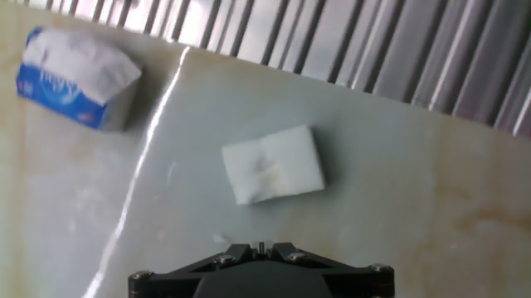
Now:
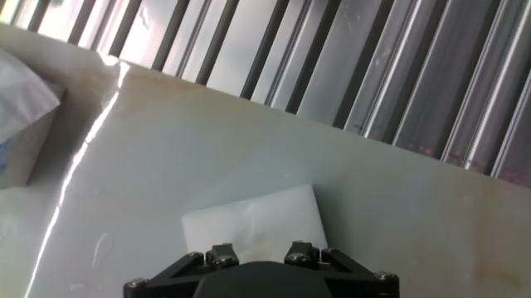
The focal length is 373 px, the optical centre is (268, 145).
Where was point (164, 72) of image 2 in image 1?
[208, 49]
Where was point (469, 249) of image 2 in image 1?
[430, 170]
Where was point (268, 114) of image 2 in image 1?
[280, 75]
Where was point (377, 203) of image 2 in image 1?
[360, 137]
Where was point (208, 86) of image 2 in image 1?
[238, 57]
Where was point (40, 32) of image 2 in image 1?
[126, 26]
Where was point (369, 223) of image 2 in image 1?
[354, 152]
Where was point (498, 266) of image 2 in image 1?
[453, 182]
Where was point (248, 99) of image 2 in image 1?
[266, 65]
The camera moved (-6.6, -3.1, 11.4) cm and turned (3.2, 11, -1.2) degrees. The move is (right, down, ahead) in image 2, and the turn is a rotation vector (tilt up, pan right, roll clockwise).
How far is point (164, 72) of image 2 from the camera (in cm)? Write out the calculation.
In image 1: (208, 49)
Lens distortion: small
Without the rotation = (208, 49) rotated by (-3.2, -11, 1.2) degrees = (134, 65)
Parallax in x = 134 - 164 = -30 px
Pixels from centre = 134 - 268 = -134 px
Depth = (focal length × move right - pixels from centre × move ahead) / parallax = (373 × (-6.6) - (-134) × 11.4) / (-30) = (-2461.8 - (-1527.6)) / (-30) = -934.2 / (-30) = 31.1 cm
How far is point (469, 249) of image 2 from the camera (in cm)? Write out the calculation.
In image 1: (430, 170)
Lens distortion: small
Without the rotation = (430, 170) rotated by (-3.2, -11, 1.2) degrees = (350, 191)
Parallax in x = 350 - 469 = -119 px
Pixels from centre = 350 - 268 = 82 px
Depth = (focal length × move right - pixels from centre × move ahead) / parallax = (373 × (-6.6) - 82 × 11.4) / (-119) = (-2461.8 - 934.8) / (-119) = -3396.6 / (-119) = 28.5 cm
